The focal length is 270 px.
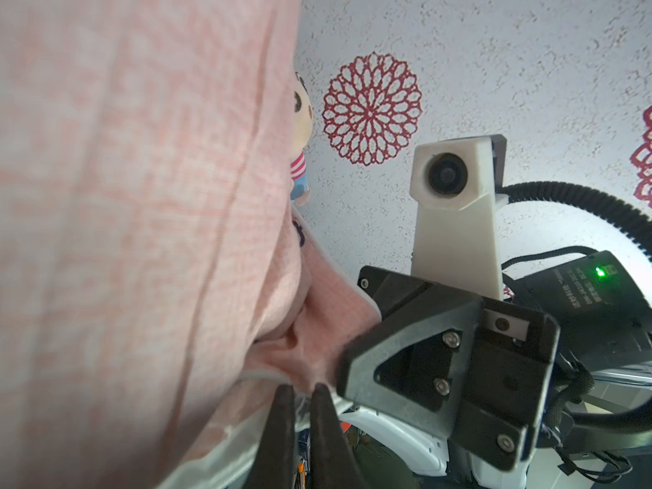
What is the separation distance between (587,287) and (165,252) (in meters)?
0.248

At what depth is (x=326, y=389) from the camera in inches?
3.58

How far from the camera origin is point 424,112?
501 mm

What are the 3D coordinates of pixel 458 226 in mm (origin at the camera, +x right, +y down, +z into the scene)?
(74, -9, 157)

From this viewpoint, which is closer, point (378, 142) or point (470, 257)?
point (470, 257)

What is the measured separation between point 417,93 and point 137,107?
540 millimetres

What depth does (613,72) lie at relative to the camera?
0.418 meters

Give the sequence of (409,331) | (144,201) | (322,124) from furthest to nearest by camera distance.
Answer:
(322,124)
(409,331)
(144,201)

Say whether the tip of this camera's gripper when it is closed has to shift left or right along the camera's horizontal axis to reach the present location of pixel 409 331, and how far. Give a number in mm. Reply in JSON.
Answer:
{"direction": "right", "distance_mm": 39}

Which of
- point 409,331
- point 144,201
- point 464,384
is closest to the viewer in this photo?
point 144,201

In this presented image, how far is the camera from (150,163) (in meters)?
0.043

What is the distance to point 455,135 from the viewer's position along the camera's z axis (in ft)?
1.660

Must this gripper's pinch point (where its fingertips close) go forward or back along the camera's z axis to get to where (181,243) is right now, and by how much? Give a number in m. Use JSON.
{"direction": "back", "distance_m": 0.045}

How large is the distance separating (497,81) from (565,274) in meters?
0.386

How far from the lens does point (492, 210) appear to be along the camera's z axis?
0.476 feet

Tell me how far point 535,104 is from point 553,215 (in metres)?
0.216

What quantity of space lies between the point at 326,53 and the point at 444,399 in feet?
1.751

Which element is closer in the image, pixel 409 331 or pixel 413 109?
pixel 409 331

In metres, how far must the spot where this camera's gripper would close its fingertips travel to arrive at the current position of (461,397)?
0.089

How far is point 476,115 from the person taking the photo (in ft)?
1.583

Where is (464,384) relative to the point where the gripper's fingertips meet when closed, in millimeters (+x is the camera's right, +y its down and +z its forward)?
(74, 17, 47)

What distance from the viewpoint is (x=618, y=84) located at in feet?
1.384

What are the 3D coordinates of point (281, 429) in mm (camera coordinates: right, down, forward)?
(-12, 45, 71)

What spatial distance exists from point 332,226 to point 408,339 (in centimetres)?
53.5

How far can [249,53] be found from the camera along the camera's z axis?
0.053 m

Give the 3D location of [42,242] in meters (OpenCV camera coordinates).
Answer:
(-0.042, 0.000, 0.038)

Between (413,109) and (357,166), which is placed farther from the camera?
(357,166)
